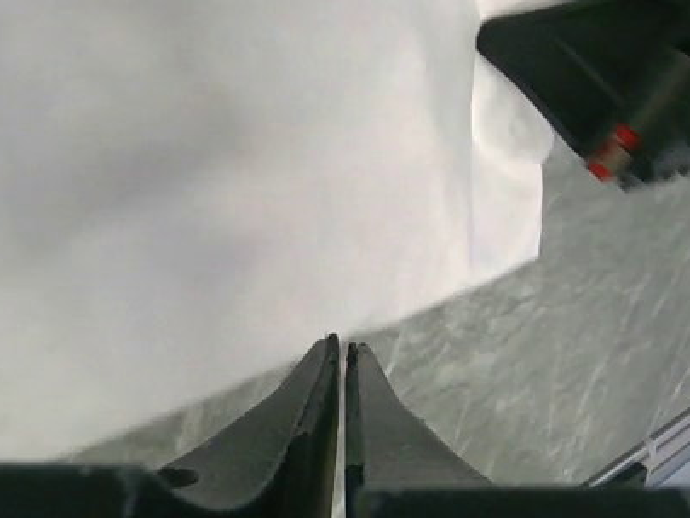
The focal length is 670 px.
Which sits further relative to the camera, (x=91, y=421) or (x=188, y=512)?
(x=91, y=421)

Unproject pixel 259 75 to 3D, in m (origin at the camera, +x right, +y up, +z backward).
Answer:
(-0.030, 0.065, -0.242)

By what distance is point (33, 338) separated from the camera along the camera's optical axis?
22.4 centimetres

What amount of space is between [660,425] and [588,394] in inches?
6.56

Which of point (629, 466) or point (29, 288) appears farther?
point (629, 466)

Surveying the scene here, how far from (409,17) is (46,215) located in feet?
0.52

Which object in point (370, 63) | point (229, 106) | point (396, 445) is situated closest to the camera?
point (396, 445)

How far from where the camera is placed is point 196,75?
22.8 cm

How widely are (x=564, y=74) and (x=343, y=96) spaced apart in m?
0.09

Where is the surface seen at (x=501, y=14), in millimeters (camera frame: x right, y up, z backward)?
(69, 107, -291)

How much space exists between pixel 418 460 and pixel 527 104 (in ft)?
0.90

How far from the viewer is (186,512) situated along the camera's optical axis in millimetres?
39

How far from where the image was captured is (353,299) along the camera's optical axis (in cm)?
30.7

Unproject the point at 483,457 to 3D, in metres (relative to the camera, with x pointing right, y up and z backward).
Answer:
(0.089, -0.128, -0.424)

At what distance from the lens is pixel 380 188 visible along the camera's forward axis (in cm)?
29.4

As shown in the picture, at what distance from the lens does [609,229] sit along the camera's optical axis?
1.391ft

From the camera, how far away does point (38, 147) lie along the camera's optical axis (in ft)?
0.67

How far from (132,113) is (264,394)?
134 mm

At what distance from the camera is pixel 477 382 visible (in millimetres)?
392

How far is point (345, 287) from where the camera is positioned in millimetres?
301

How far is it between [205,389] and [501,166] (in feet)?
0.60

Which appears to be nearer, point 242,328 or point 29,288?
point 29,288

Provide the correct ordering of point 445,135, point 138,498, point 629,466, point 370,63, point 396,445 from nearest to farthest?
point 138,498 → point 396,445 → point 370,63 → point 445,135 → point 629,466
